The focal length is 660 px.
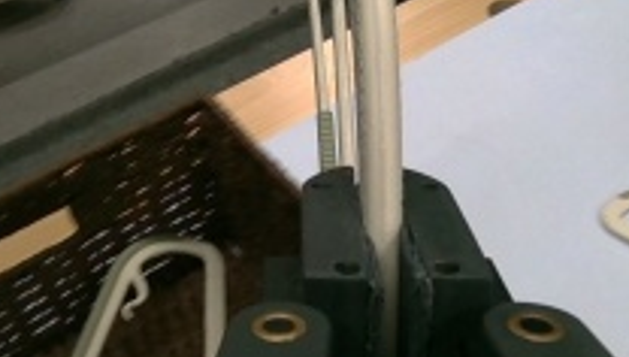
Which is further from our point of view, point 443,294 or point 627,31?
point 627,31

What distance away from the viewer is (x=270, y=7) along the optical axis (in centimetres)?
175.5

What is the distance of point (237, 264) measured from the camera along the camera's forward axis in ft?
1.374

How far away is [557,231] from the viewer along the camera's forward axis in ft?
1.427

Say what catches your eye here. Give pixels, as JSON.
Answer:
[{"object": "thin cream hanger", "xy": [379, 107]}]

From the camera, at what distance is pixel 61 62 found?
1.623 metres

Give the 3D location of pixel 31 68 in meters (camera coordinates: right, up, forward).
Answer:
(-0.698, 0.272, 1.607)

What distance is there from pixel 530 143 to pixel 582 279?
4.86 inches

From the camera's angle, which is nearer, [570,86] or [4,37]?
[570,86]

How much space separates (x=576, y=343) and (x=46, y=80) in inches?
65.64

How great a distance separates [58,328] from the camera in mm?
383

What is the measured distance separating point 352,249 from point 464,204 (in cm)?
38.4

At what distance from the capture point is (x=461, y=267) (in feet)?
0.264

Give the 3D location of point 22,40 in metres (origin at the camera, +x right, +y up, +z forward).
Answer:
(-0.759, 0.358, 1.692)

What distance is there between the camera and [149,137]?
352 mm

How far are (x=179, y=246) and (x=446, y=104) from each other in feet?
0.823

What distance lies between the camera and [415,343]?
0.268 ft

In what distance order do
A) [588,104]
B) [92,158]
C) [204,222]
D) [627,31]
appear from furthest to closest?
[627,31] > [588,104] > [204,222] > [92,158]
